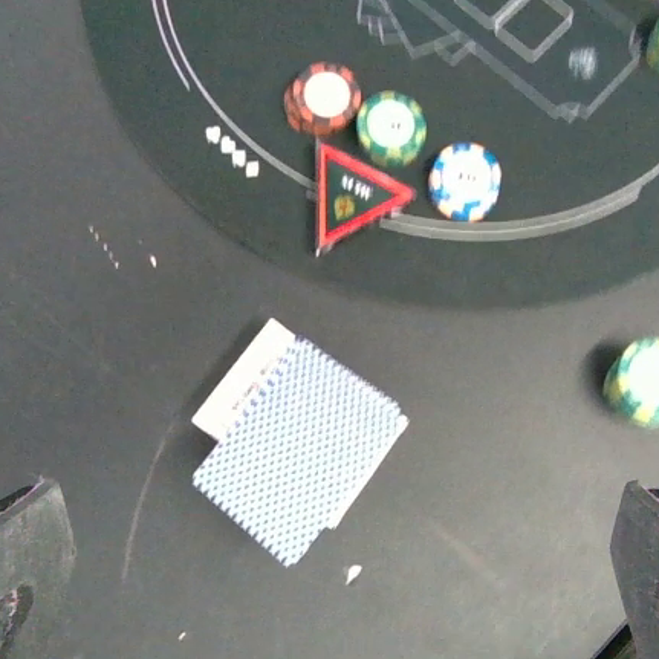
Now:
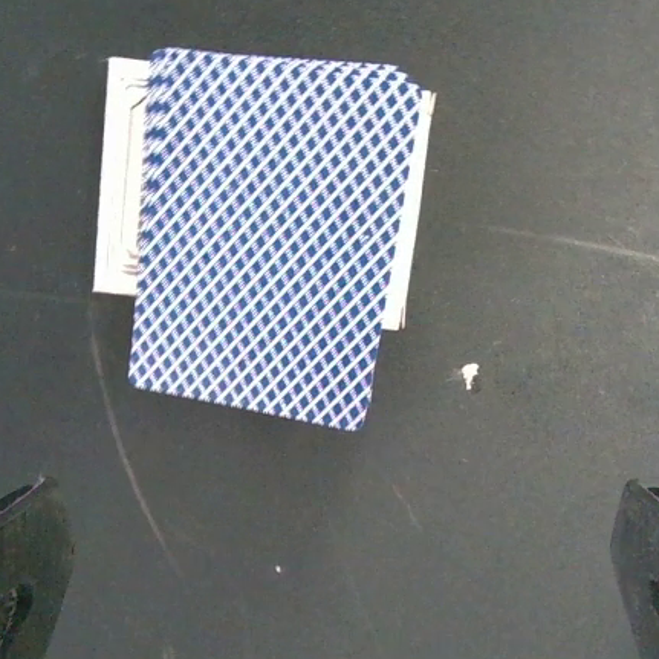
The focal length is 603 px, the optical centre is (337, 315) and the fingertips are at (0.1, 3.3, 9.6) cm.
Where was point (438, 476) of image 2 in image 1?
[307, 622]
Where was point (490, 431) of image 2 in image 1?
[348, 612]
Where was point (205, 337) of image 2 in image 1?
[242, 477]
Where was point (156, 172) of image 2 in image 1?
[267, 388]
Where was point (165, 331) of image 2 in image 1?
[225, 463]
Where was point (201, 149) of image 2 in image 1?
[293, 391]
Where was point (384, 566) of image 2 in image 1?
out of view
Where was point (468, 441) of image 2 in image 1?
[334, 611]
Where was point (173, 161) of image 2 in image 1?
[278, 388]
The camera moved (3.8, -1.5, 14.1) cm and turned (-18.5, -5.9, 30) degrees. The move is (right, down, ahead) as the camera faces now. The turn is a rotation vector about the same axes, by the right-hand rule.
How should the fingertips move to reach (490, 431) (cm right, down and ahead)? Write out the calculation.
Same point in image 1: (348, 612)
Lens distortion: small
Without the rotation = (348, 612) rotated by (18.5, 5.9, -30) degrees = (494, 352)
Parallax in y = 352 - 431 = -79 px
Pixels from centre = 352 - 315 = 37 px
Depth = (focal length × move down - pixels from centre × move ahead) / parallax = (603 × (-1.5) - 37 × 14.1) / (-79) = (-904.5 - 521.7) / (-79) = -1426.2 / (-79) = 18.1 cm
Right of the camera = (x - centre x) × depth / focal length = (490 - 337) × 18.1 / 603 = 4.6 cm
Down from the camera = (y - centre y) × depth / focal length = (431 - 315) × 18.1 / 603 = 3.5 cm
From the fingertips = (right, down, depth) - fingertips = (4.6, 3.5, 18.1) - (0.1, 3.3, 9.6) = (4.5, 0.2, 8.5) cm
Between the fingers? no
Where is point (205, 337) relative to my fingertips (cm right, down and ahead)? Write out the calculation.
Same point in image 1: (242, 477)
Lens distortion: small
Without the rotation = (242, 477) rotated by (18.5, 5.9, -30) degrees = (346, 295)
Parallax in x = 346 - 205 = 141 px
Pixels from centre = 346 - 337 = 9 px
Depth = (focal length × move right - pixels from centre × move ahead) / parallax = (603 × 3.8 - 9 × 14.1) / 141 = (2291.4 - 126.9) / 141 = 2164.5 / 141 = 15.4 cm
Right of the camera = (x - centre x) × depth / focal length = (205 - 337) × 15.4 / 603 = -3.4 cm
Down from the camera = (y - centre y) × depth / focal length = (337 - 315) × 15.4 / 603 = 0.6 cm
From the fingertips = (right, down, depth) - fingertips = (-3.4, 0.6, 15.4) - (0.1, 3.3, 9.6) = (-3.5, -2.7, 5.8) cm
Between the fingers? no
